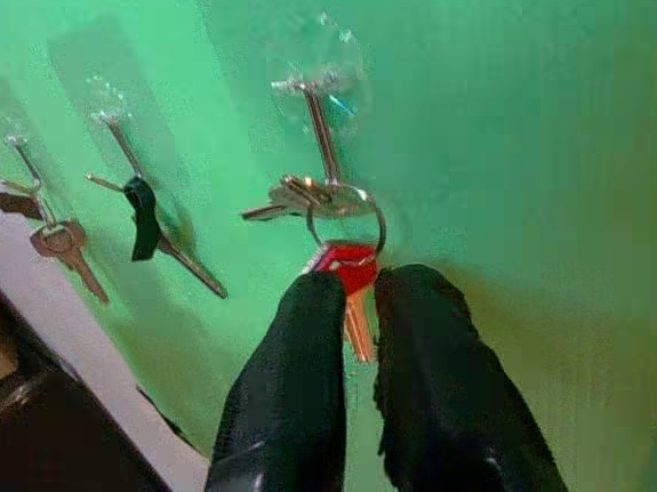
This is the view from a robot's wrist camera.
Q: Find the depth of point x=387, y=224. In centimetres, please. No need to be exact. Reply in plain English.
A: 10 cm or so.
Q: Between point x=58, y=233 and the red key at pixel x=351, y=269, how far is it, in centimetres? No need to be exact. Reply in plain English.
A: Estimated: 18 cm.
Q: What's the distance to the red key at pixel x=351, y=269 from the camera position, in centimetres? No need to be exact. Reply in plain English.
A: Estimated at 11 cm.
